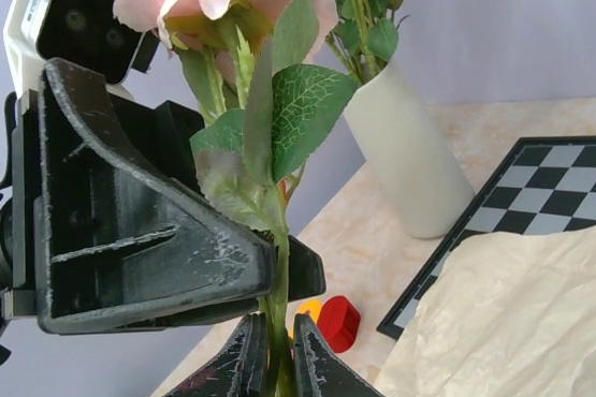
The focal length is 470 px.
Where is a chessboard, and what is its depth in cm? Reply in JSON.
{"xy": [568, 182], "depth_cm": 49.2}
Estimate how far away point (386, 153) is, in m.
0.519
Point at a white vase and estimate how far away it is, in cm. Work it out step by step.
Location: (397, 134)
Opposite edges: (373, 172), (441, 134)
Size in pixels = √((441 − 373)² + (172 − 134)²) = 78 px
Physical size ≈ 8.7 cm
Depth = focal length × physical size ÷ size in pixels = 470 × 8.7 ÷ 78 = 52.4 cm
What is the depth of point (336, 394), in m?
0.083
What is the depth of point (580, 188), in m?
0.478
